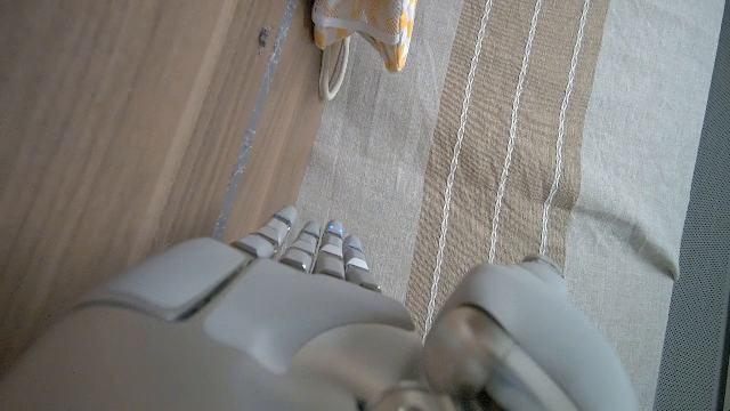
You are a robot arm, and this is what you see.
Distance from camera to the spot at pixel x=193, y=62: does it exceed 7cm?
Yes
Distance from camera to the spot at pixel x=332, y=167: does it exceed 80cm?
No
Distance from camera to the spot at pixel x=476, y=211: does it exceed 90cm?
No
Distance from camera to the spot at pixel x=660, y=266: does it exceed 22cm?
Yes
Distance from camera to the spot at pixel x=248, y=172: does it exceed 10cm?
Yes
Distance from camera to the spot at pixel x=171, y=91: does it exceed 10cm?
Yes
